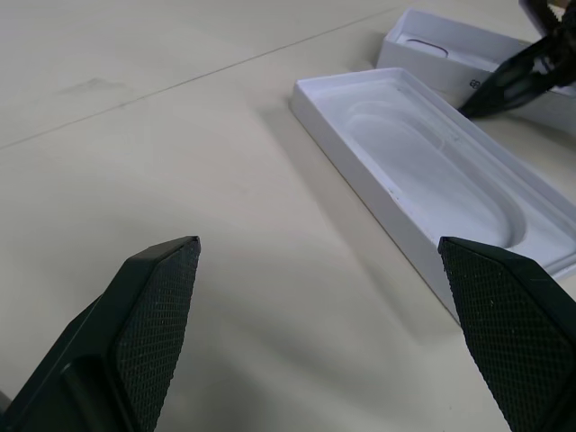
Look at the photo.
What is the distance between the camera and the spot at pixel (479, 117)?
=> 26.5 centimeters
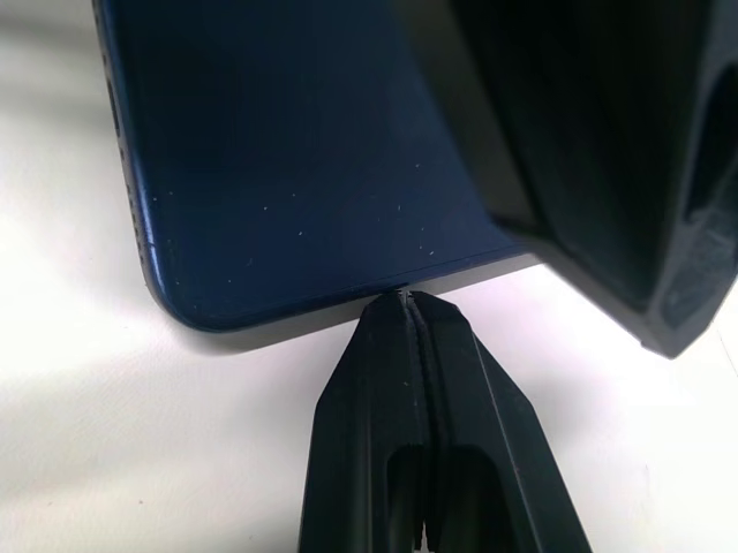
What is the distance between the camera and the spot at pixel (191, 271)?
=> 7.8 centimeters
